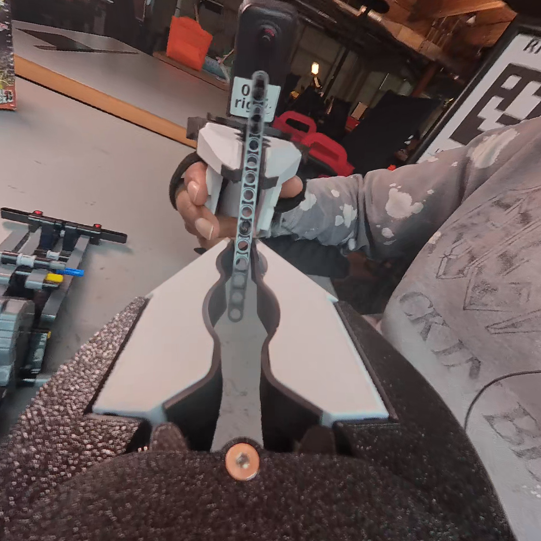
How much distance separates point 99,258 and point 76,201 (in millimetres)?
99

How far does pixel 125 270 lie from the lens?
26.0 centimetres

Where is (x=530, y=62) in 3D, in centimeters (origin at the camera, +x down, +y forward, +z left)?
(-38.2, 59.2, -46.9)

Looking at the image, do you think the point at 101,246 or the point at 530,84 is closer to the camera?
the point at 101,246

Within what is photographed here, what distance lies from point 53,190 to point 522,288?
17.44 inches

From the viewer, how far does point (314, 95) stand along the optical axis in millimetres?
4347

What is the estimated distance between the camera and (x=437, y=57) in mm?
5294

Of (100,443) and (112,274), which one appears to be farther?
(112,274)

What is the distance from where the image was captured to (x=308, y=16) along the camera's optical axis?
197.89 inches

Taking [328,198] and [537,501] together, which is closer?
[537,501]

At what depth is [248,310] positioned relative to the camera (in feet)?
0.969

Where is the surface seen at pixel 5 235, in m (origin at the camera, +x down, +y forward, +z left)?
(-0.030, 0.228, 0.226)

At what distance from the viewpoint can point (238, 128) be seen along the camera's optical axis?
0.222 metres

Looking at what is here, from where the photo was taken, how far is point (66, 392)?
63mm

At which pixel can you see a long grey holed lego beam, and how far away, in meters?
(248,195), 0.133 meters

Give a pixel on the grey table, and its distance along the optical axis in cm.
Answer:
[65, 169], 34.5 cm

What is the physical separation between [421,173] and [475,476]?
396mm

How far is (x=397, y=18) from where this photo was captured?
518.3 centimetres

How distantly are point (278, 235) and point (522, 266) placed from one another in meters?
0.242
